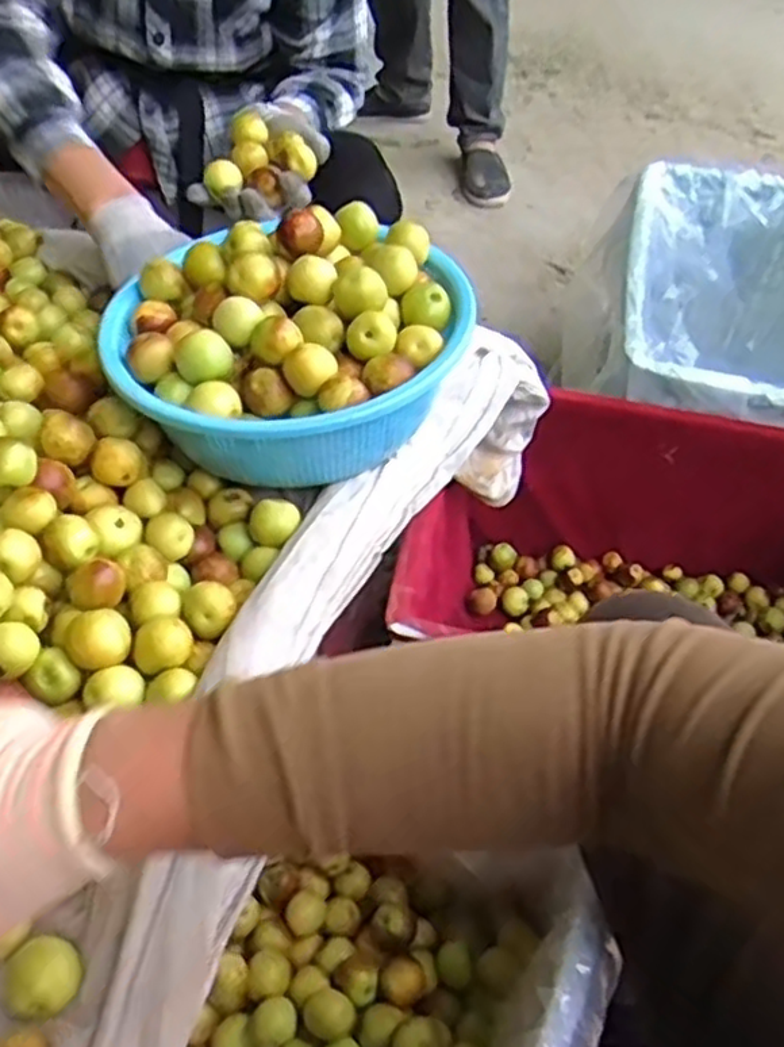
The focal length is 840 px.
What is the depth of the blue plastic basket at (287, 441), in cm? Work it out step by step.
Edges: (100, 363), (477, 323)
Real size ≈ 28.5 cm
Apparent size = √((477 − 100)² + (363 − 323)²) = 379 px
Depth = focal length × real size ÷ apparent size = 840 × 28.5 ÷ 379 = 63.2 cm
